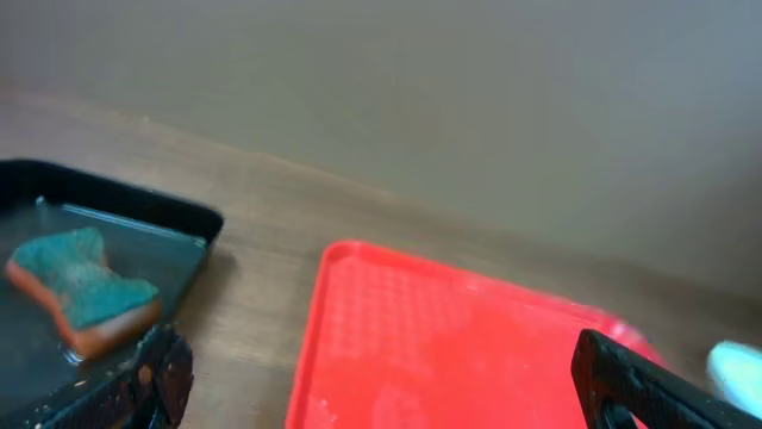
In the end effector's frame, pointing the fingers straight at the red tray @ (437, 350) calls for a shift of 5.2 centimetres right and 19.5 centimetres down.
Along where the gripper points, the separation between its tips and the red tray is 19.3 centimetres.
